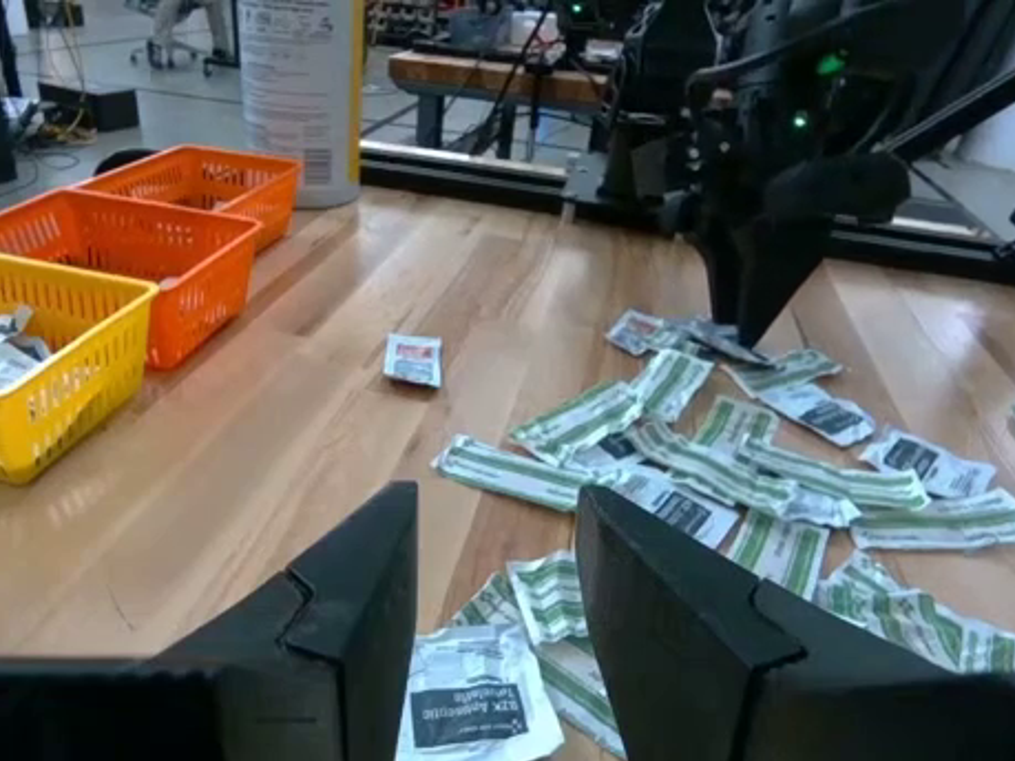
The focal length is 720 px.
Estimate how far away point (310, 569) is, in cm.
7.6
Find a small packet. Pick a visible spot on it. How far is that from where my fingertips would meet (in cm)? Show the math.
Where the fingertips would meet: pixel (505, 530), depth ~ 11.0 cm
Small packet: pixel (803, 401), depth ~ 42.5 cm
Ahead = object depth - fingertip depth = 42.5 - 11.0 = 31.5 cm
Right of the fingertips ~ 20.8 cm
Down from the fingertips ~ -2.1 cm
Straight-line distance = sqrt(ahead**2 + right**2 + down**2) = sqrt(31.5**2 + 20.8**2 + (-2.1)**2) = 37.8 cm
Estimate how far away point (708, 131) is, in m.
0.424
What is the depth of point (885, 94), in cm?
39.4
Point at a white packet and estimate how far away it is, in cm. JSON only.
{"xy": [480, 726], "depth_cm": 23.0}
